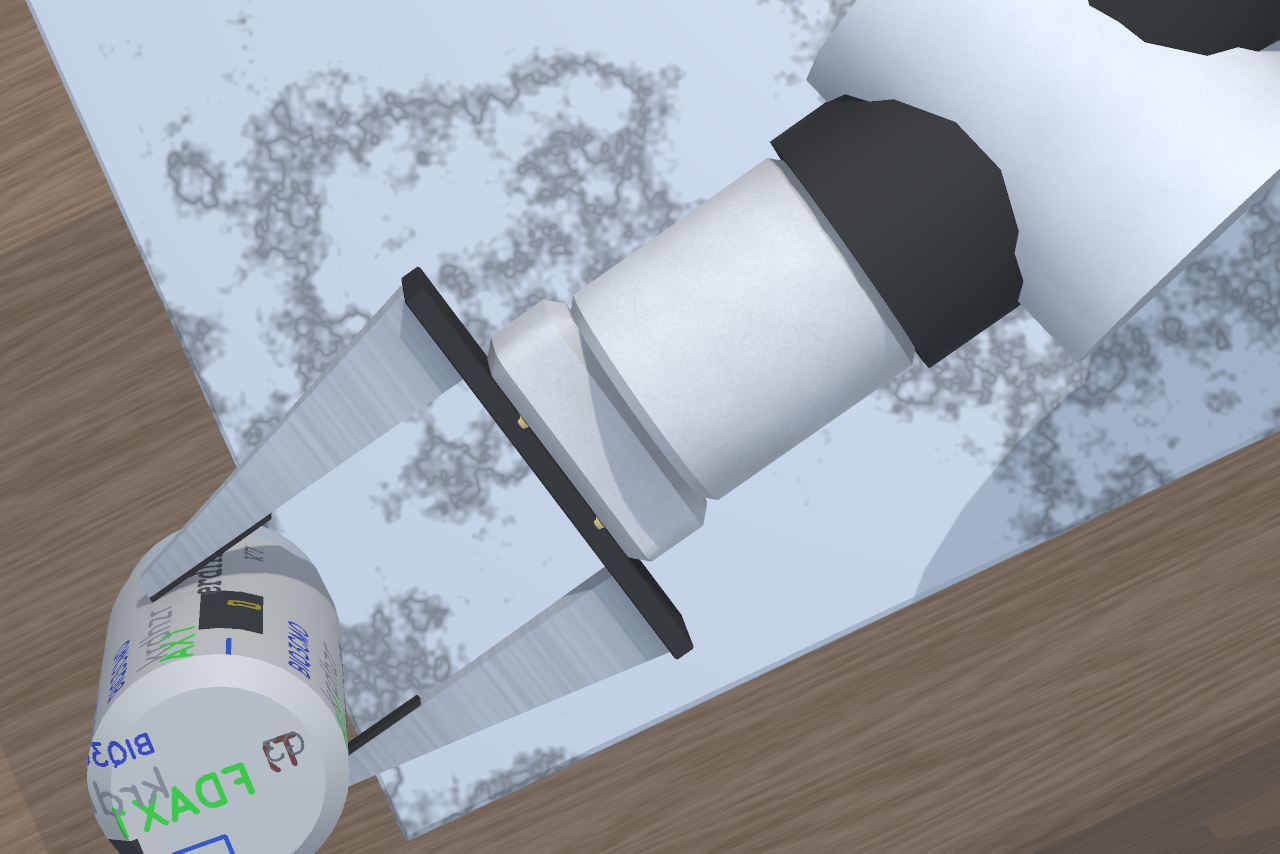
What is the Euclidean distance between the jar at column 222, row 709 and the surface at column 817, row 365?
A) 32.3 centimeters B) 8.8 centimeters C) 16.9 centimeters
C)
Find the real distance, not the image one, between the surface at column 957, row 849 and the surface at column 781, row 432.
A) 21.1 centimeters B) 46.1 centimeters C) 100.5 centimeters
C)
Checking: how far is the surface at column 1181, row 15 from the surface at column 890, row 292?
A) 9.6 centimeters B) 5.7 centimeters
A)
What's the distance between the surface at column 514, row 361 and the surface at column 589, row 413?
2.4 centimeters.
Find the depth of the jar at column 222, row 709.
A) 68.1 centimeters B) 45.3 centimeters
A)
